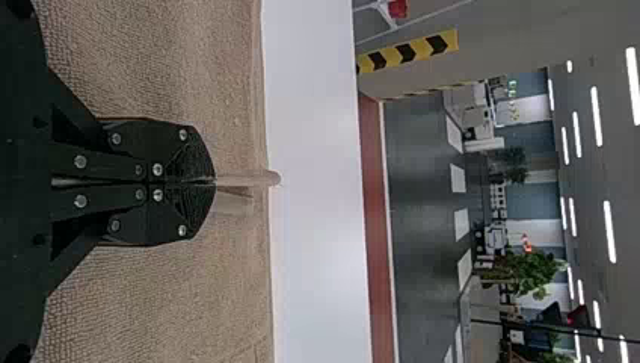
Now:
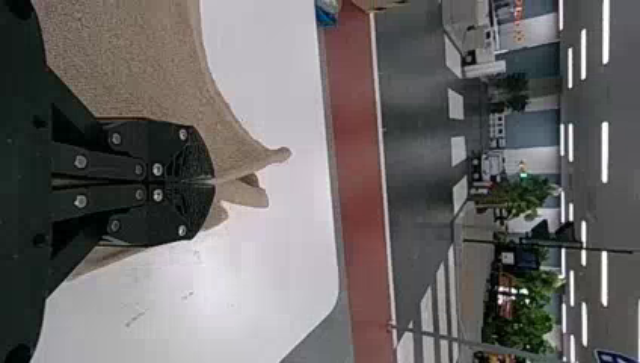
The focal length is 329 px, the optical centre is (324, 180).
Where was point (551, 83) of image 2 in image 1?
[548, 158]
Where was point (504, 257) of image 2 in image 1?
[513, 336]
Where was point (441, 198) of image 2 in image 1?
[445, 273]
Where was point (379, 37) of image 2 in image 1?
[387, 121]
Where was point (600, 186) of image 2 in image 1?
[609, 266]
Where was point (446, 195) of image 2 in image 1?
[450, 270]
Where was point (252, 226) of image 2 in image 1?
out of view
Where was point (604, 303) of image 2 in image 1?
out of view
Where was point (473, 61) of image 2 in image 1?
[472, 137]
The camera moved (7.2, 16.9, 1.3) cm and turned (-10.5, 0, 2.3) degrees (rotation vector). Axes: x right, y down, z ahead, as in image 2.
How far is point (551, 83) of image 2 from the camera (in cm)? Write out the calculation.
In image 1: (548, 158)
Lens distortion: small
Without the rotation = (548, 158) rotated by (10.5, 0, -2.3) degrees = (553, 87)
Parallax in y = 87 − 83 = 4 px, too small to triangulate
Depth ≈ 1288.1 cm
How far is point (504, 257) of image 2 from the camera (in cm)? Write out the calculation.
In image 1: (513, 336)
Lens distortion: small
Without the rotation = (513, 336) rotated by (10.5, 0, -2.3) degrees = (506, 260)
Parallax in y = 260 − 257 = 3 px, too small to triangulate
Depth ≈ 1278.4 cm
